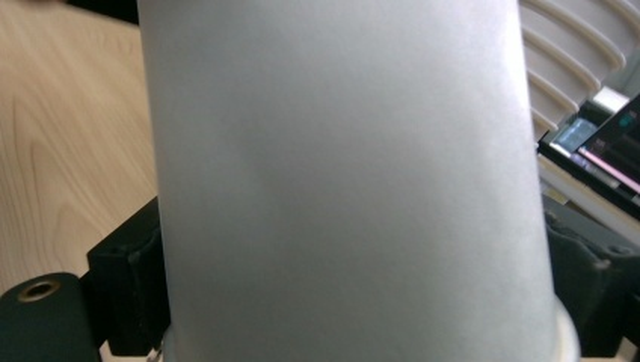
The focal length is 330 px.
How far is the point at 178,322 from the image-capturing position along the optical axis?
61mm

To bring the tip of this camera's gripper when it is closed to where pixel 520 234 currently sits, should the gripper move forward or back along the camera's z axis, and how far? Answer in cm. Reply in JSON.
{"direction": "back", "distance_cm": 6.0}

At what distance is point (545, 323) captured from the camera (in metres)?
0.056

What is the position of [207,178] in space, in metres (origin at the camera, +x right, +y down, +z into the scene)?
(-0.017, 0.000, 0.051)

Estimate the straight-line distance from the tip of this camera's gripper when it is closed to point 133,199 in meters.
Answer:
0.159

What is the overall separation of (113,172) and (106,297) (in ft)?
0.614

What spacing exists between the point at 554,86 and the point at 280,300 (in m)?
0.192

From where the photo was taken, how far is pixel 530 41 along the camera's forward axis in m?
0.169

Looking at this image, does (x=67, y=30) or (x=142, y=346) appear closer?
(x=142, y=346)

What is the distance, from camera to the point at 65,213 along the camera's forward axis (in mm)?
177

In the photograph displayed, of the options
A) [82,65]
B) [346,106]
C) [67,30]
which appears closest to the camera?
[346,106]

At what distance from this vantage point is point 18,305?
0.178 feet

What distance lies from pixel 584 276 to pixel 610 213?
5.213 ft

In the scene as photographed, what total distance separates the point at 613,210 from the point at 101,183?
162.7 centimetres

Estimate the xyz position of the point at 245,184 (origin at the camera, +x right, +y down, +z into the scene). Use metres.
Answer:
(-0.011, 0.000, 0.049)

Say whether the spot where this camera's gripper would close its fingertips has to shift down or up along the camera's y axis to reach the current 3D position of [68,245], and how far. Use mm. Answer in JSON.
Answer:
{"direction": "down", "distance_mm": 24}

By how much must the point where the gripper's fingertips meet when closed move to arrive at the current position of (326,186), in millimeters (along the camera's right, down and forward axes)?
(-8, -8, -66)

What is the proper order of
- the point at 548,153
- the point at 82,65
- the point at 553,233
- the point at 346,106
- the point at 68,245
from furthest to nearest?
the point at 548,153, the point at 82,65, the point at 68,245, the point at 553,233, the point at 346,106

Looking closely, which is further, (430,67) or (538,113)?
(538,113)

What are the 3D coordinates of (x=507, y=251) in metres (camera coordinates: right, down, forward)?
(0.030, 0.011, 0.051)

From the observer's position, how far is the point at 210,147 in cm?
5.0

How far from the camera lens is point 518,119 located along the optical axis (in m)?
0.051

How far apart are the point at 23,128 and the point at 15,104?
28mm

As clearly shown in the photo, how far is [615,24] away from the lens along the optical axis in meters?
0.157

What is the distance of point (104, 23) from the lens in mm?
397

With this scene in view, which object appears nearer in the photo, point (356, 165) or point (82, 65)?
point (356, 165)
